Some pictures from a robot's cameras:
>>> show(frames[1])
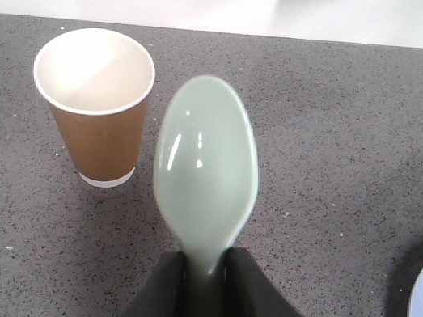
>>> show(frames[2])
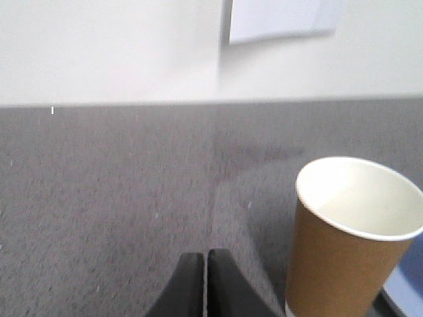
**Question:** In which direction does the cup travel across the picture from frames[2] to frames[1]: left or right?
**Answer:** left

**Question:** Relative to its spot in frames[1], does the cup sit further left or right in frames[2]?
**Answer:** right

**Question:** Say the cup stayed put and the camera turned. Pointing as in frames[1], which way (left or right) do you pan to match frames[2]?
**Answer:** left

